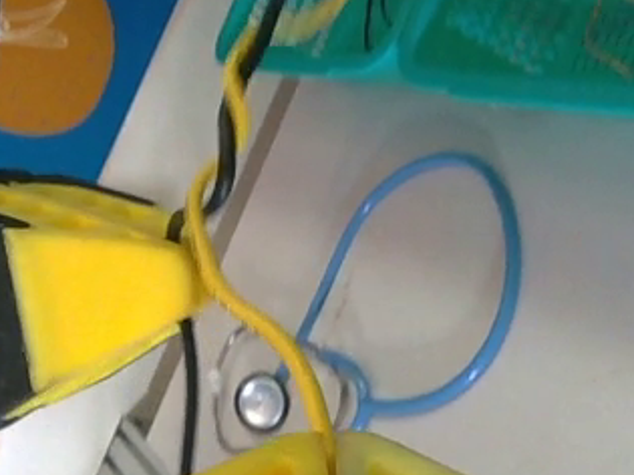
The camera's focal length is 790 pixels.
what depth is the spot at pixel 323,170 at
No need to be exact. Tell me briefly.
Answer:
From where the picture was taken, the spot at pixel 323,170 is about 0.70 m away.
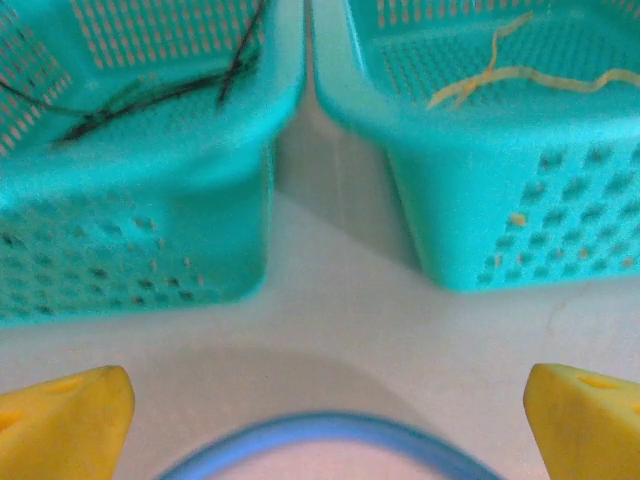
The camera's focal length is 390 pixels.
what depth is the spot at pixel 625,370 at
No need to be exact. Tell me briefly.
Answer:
From where the picture was taken, the spot at pixel 625,370 is about 0.14 m away.
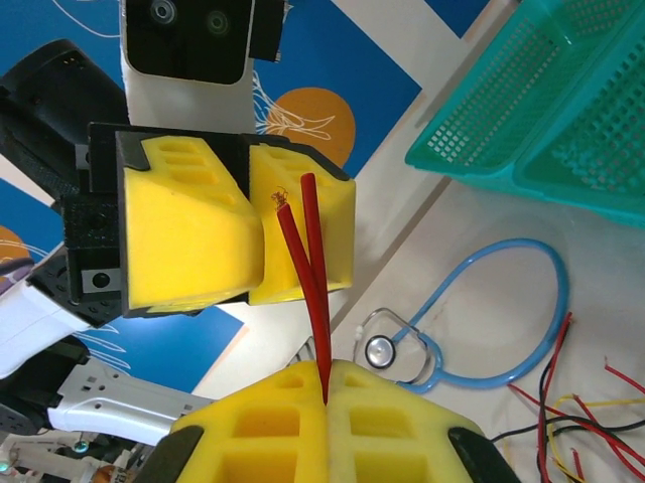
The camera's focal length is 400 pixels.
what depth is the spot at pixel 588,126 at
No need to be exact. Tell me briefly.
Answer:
From where the picture was taken, the spot at pixel 588,126 is about 0.39 m away.
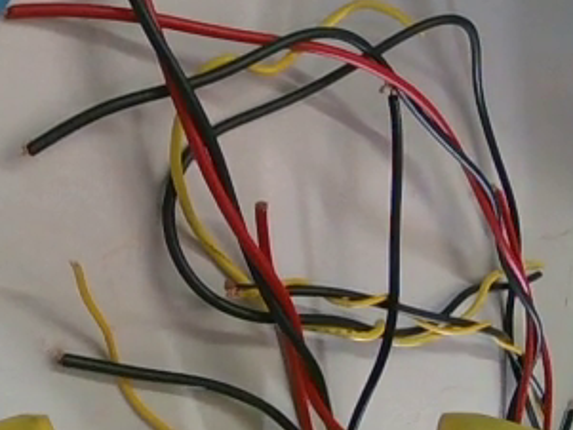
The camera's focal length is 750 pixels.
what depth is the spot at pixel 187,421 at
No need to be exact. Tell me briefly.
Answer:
From where the picture was taken, the spot at pixel 187,421 is about 0.21 m away.
